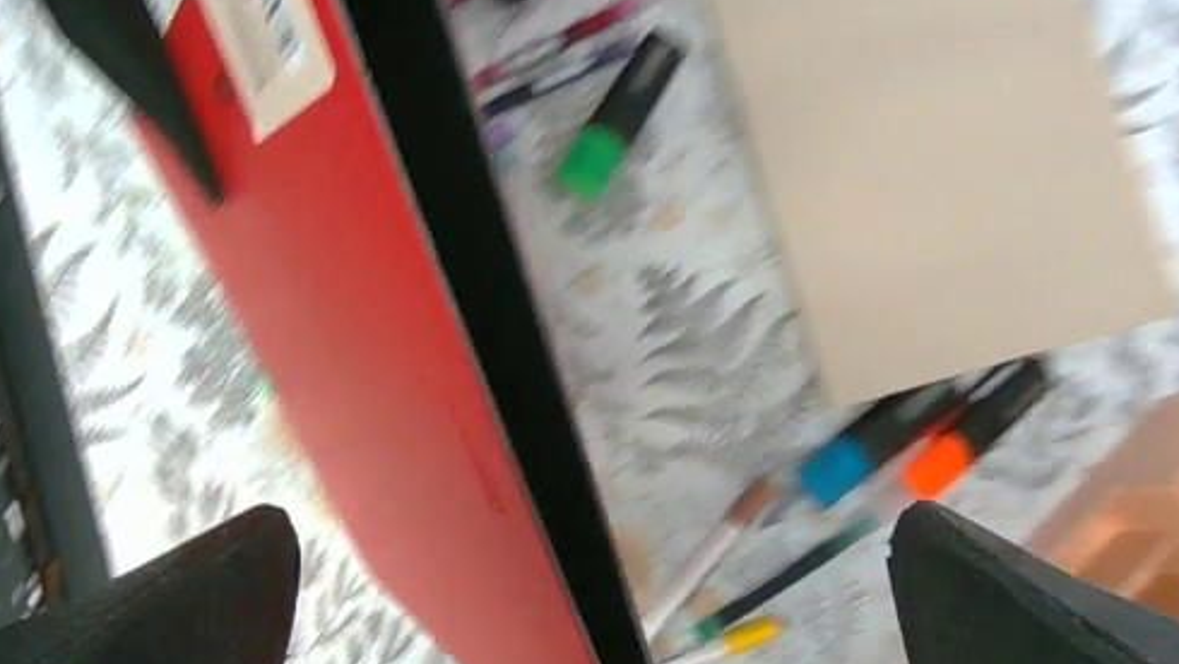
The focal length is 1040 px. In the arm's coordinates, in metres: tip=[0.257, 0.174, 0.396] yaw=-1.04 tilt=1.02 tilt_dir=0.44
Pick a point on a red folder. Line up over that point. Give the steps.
Red folder: pixel (352, 234)
Spot straight below the gripper: (546, 531)
Offset right in the picture ≈ -0.042 m
Offset up in the picture ≈ 0.064 m
Picture right, in the arm's axes = (cos(yaw), sin(yaw)) = (cos(-1.04), sin(-1.04)) = (0.506, -0.862)
Picture up, in the arm's axes = (-sin(yaw), cos(yaw)) = (0.862, 0.506)
Move = offset right · picture right + offset up · picture up = -0.042 · (0.506, -0.862) + 0.064 · (0.862, 0.506) = (0.034, 0.069) m
New position = tip + move = (0.257, 0.174) + (0.034, 0.069) = (0.291, 0.243) m
Length of the move = √(0.034² + 0.069²) = 0.077 m
Already lined up (within 0.02 m)? 0.077 ≥ 0.02, so no
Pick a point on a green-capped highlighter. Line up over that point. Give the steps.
Green-capped highlighter: pixel (621, 114)
Spot straight below the gripper: (546, 531)
Offset right in the picture ≈ 0.067 m
Offset up in the picture ≈ 0.226 m
Picture right, in the arm's axes = (cos(yaw), sin(yaw)) = (cos(-1.04), sin(-1.04)) = (0.506, -0.862)
Picture up, in the arm's axes = (-sin(yaw), cos(yaw)) = (0.862, 0.506)
Move = offset right · picture right + offset up · picture up = 0.067 · (0.506, -0.862) + 0.226 · (0.862, 0.506) = (0.229, 0.057) m
New position = tip + move = (0.257, 0.174) + (0.229, 0.057) = (0.486, 0.231) m
Length of the move = √(0.229² + 0.057²) = 0.236 m
Already lined up (within 0.02 m)? 0.236 ≥ 0.02, so no
